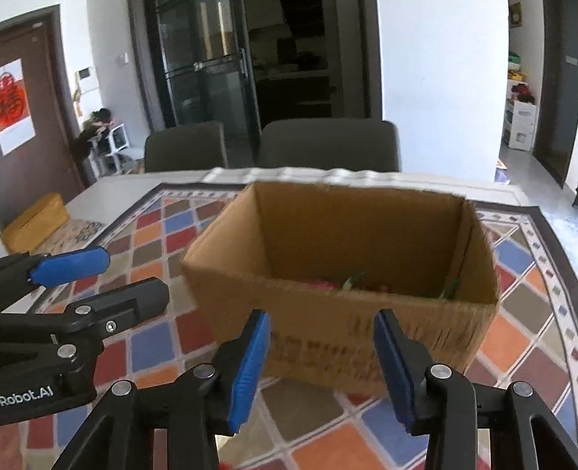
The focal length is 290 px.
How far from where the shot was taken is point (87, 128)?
1.74m

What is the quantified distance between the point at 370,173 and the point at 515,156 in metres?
2.94

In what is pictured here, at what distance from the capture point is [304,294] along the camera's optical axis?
0.565 ft

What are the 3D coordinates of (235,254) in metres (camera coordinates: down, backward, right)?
(0.019, -0.296, -0.055)

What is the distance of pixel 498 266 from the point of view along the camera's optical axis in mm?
341

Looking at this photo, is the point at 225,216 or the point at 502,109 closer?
the point at 225,216

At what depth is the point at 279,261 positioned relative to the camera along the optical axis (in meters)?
0.37

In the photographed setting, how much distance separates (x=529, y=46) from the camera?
1946 millimetres

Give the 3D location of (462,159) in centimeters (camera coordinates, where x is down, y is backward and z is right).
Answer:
(-37.6, -119.9, 83.9)

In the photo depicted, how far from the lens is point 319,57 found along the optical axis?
2.93 metres

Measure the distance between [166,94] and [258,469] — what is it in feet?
6.80

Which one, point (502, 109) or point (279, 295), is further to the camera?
point (502, 109)

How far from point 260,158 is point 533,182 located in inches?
99.87

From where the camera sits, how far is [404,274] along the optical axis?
1.022ft

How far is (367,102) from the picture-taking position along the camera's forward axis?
1.28 meters

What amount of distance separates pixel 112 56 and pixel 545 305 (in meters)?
2.51

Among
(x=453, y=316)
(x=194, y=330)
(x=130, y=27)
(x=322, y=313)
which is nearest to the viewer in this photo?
(x=453, y=316)
